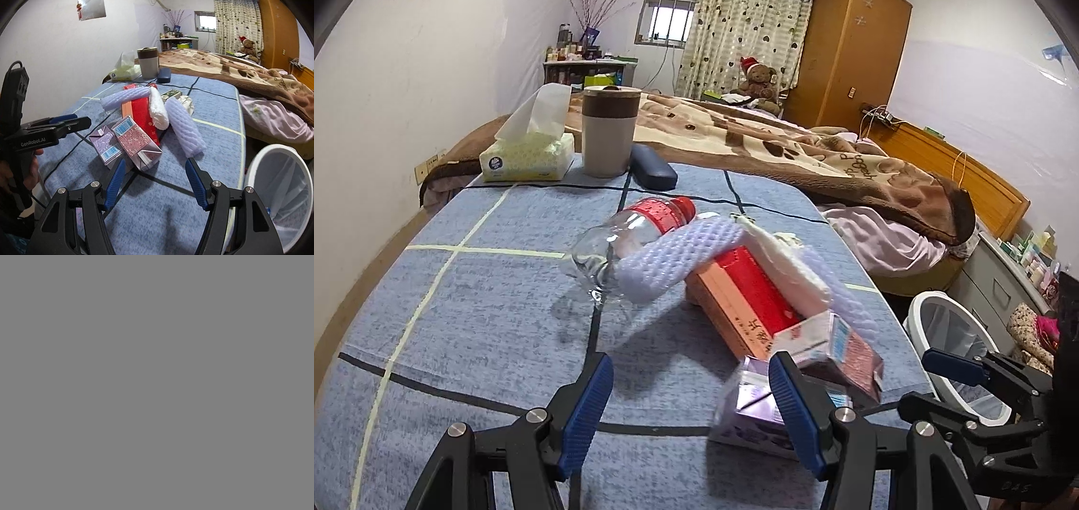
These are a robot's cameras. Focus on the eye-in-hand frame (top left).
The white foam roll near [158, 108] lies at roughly 0.197 m from the camera.
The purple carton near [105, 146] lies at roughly 0.162 m from the camera.
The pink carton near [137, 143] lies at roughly 0.150 m from the camera.
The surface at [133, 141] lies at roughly 0.151 m from the camera.
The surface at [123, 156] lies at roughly 0.157 m from the camera.
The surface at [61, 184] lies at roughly 0.164 m from the camera.
